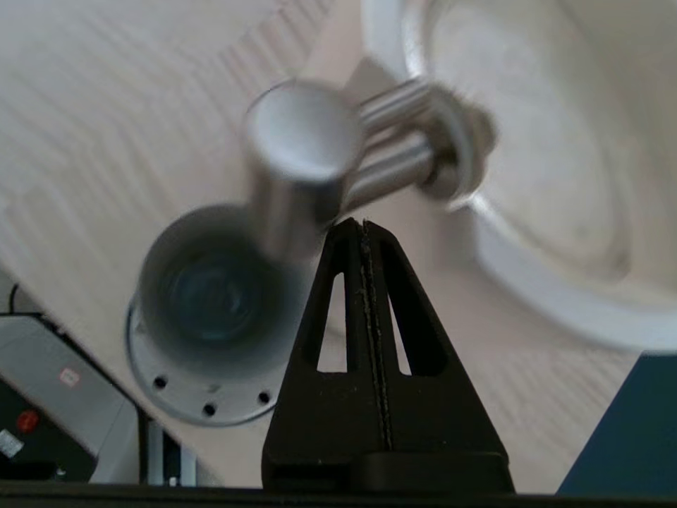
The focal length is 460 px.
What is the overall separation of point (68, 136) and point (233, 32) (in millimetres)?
154

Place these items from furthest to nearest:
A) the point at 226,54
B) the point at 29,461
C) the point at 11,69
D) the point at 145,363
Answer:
the point at 29,461
the point at 226,54
the point at 11,69
the point at 145,363

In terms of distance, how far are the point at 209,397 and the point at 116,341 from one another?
83mm

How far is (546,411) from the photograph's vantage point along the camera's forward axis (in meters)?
0.398

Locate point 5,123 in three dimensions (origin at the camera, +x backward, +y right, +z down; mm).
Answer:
(-301, -231, -90)

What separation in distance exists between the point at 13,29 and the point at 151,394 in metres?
0.278

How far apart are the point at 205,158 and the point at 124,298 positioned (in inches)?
4.69

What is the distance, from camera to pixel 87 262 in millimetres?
306

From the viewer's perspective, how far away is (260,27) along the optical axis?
377 mm

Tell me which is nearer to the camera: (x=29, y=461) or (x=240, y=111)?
(x=240, y=111)

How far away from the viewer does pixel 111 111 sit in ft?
1.071

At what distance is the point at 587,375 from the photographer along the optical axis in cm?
41.4

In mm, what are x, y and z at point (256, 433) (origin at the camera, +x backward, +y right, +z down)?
(-327, -61, 131)

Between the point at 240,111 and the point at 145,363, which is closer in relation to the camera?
the point at 145,363

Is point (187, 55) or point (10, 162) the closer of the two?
point (10, 162)

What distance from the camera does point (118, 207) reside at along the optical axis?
1.041 feet

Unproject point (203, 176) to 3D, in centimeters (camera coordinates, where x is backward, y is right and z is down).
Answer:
(-34.0, -10.3, -5.8)

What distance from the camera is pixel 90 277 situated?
30.6cm

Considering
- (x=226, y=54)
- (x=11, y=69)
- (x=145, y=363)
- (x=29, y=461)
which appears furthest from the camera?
(x=29, y=461)

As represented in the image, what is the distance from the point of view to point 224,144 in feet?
1.149

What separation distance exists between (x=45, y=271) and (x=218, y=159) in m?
0.145

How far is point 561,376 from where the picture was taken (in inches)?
16.07

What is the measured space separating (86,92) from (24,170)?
72 millimetres
